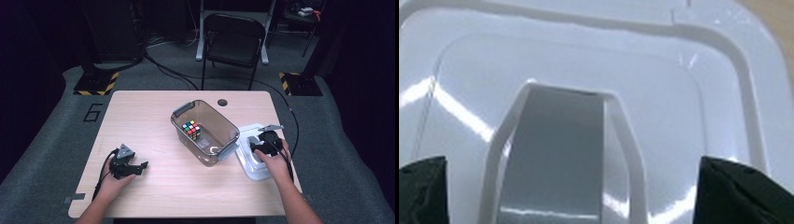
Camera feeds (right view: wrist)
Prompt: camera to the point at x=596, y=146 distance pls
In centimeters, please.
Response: approximately 12.3 centimeters

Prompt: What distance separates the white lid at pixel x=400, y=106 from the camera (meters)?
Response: approximately 0.156 meters

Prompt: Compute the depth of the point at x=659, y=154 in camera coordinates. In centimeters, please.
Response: approximately 17.4 centimeters

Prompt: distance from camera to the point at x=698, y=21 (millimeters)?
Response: approximately 202 millimeters

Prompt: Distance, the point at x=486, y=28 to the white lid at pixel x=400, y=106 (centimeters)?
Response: approximately 4.7 centimeters

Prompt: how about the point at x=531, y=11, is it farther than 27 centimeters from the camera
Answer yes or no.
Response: no

